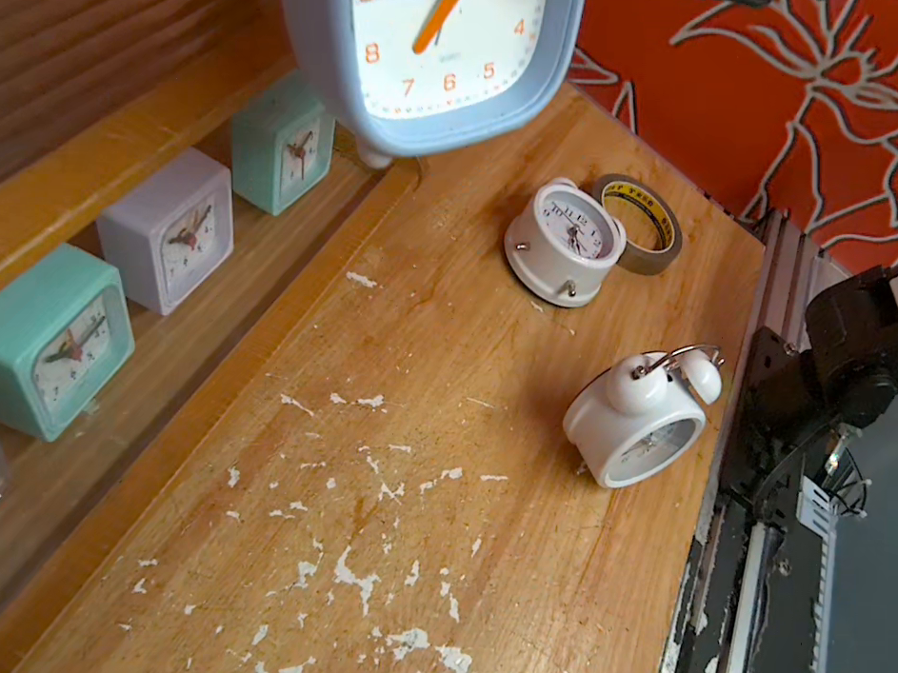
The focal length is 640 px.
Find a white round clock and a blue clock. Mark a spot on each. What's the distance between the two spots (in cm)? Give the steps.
White round clock: pixel (633, 424), depth ≈ 38.4 cm
Blue clock: pixel (430, 15), depth ≈ 21.7 cm
Offset across the image ≈ 16.7 cm
Depth offset = 38.4 − 21.7 = 16.7 cm
Total distance = √(offset across the image² + depth offset²) = √(16.7² + 16.7²) = 23.6 cm
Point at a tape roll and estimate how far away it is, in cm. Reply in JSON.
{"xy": [647, 261], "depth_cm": 57.5}
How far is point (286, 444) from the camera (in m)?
0.357
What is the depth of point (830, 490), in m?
0.564
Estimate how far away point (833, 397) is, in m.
0.493
